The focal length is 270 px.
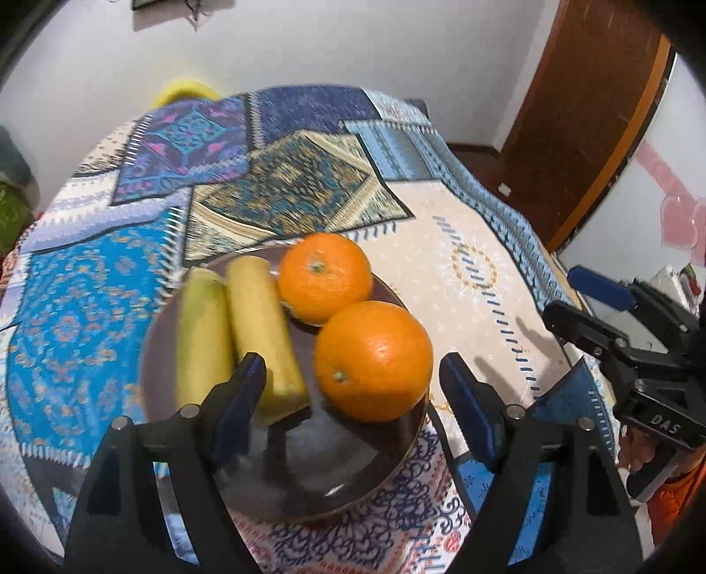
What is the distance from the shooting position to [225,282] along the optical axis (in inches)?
6.76

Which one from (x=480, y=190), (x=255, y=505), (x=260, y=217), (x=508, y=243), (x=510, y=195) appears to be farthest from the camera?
(x=510, y=195)

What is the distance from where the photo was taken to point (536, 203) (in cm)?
153.7

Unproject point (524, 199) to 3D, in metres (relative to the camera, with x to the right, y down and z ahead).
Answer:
(1.168, -0.582, 1.527)

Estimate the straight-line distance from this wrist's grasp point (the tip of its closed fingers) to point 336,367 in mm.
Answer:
11

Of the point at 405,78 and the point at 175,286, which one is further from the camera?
the point at 405,78

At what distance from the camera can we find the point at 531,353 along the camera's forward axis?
210 mm

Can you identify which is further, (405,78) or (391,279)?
(405,78)

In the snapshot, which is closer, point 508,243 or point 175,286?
point 175,286

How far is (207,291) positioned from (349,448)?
0.133 m

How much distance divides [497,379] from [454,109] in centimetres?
175.6

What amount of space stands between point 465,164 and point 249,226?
180.3 cm

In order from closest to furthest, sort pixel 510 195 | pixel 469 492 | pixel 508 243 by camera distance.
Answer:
pixel 469 492
pixel 508 243
pixel 510 195

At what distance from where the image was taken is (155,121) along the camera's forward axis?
0.297 meters

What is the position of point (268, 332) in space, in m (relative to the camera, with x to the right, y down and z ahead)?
(-0.049, 0.028, 0.150)

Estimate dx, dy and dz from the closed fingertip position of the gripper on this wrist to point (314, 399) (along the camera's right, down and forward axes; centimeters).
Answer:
(-2.5, 3.9, 3.2)

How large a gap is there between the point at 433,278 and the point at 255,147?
29.2 cm

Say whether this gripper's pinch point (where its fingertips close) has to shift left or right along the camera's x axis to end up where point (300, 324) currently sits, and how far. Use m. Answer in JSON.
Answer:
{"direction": "left", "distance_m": 0.038}

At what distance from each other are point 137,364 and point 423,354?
19.1cm

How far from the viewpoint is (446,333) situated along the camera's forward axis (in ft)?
0.685

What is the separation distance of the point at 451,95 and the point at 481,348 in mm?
1671

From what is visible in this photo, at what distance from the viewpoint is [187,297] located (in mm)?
154

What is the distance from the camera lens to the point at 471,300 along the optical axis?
230 millimetres

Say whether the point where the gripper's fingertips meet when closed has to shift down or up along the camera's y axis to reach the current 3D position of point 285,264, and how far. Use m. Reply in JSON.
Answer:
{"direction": "up", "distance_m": 0.048}

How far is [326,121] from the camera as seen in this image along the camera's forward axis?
0.351 metres

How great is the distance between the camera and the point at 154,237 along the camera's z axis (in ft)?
0.706

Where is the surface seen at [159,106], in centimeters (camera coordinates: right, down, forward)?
(-78.5, -72.0, 69.6)
